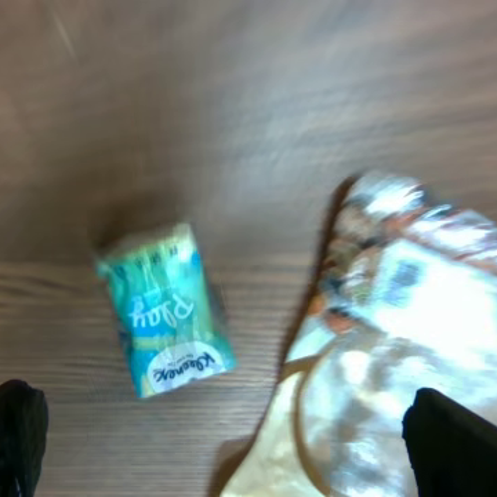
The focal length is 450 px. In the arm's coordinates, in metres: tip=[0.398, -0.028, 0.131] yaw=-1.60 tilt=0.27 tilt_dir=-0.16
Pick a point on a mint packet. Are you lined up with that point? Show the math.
Mint packet: at (151, 269)
Where the gripper would land: (210, 264)
Offset right in the image ~ -0.026 m
Offset up in the image ~ 0.004 m
Image right, in the arm's axes = (cos(yaw), sin(yaw)) = (cos(-1.60), sin(-1.60)) = (-0.029, -1.000)
Image up, in the arm's axes = (-sin(yaw), cos(yaw)) = (1.000, -0.029)
Move = offset right * image right + offset up * image up = -0.026 * (-0.029, -1.000) + 0.004 * (1.000, -0.029) = (0.005, 0.026) m
Target = tip + move = (0.398, -0.028) + (0.005, 0.026) = (0.403, -0.002) m
Distance to move = sqrt(0.005**2 + 0.026**2) = 0.026 m
Lined up (within 0.02 m)? 0.026 >= 0.02, so no
